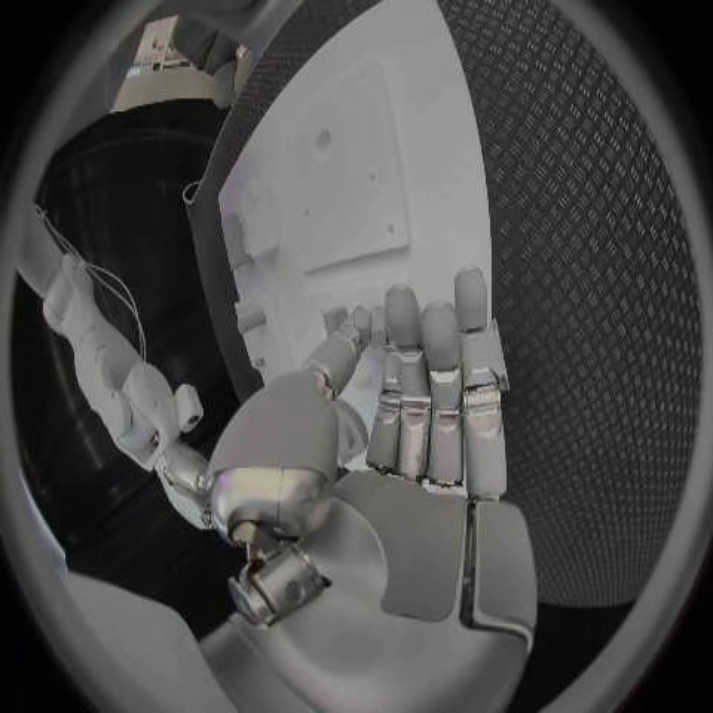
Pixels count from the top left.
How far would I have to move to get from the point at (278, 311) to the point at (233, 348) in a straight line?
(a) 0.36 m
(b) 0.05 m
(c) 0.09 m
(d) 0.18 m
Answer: (a) 0.36 m
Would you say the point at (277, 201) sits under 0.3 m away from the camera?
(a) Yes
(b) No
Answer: (a) Yes
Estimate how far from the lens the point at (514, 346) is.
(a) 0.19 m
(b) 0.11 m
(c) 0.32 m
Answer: (b) 0.11 m
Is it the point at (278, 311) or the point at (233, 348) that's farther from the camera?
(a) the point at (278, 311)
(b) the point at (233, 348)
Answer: (b) the point at (233, 348)
